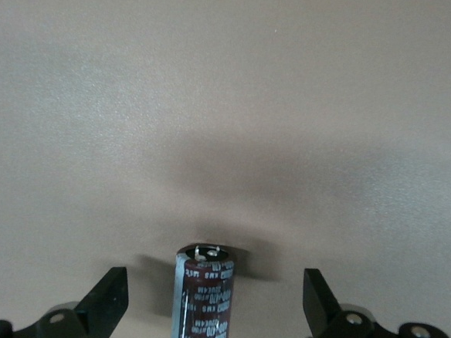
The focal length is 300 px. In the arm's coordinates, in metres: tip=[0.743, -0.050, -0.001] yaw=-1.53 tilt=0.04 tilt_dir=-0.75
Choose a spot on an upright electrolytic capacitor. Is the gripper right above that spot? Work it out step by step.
Upright electrolytic capacitor: at (205, 296)
Where the gripper would land: (215, 284)
Gap right in the picture ≈ -0.004 m
Gap up in the picture ≈ 0.006 m, after correcting for the viewing angle (in raw pixels, the point is below the landing spot)
Picture right, in the arm's axes = (cos(yaw), sin(yaw)) = (cos(-1.53), sin(-1.53)) = (0.041, -0.999)
Picture up, in the arm's axes = (-sin(yaw), cos(yaw)) = (0.999, 0.041)
Move = gap right × picture right + gap up × picture up = -0.004 × (0.041, -0.999) + 0.006 × (0.999, 0.041) = (0.006, 0.004) m
Target = tip + move = (0.743, -0.050) + (0.006, 0.004) = (0.749, -0.046) m
Length of the move = √(0.006² + 0.004²) = 0.007 m
Lined up (within 0.02 m)? 0.007 < 0.02, so yes
